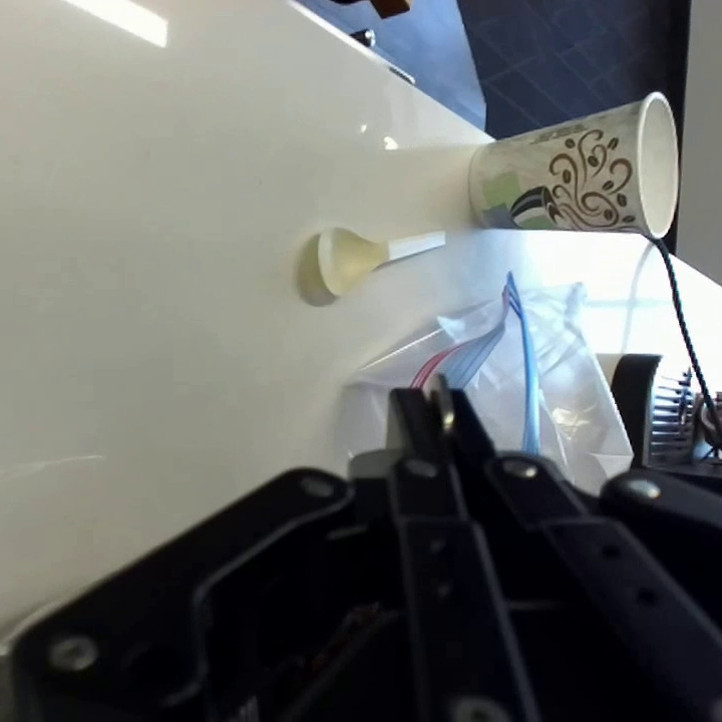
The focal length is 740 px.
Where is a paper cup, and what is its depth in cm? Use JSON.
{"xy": [578, 176], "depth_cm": 44.7}
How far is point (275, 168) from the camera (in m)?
0.353
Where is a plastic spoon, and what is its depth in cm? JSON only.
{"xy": [350, 257], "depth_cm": 38.7}
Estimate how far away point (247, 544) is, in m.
0.105
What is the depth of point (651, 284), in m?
0.858
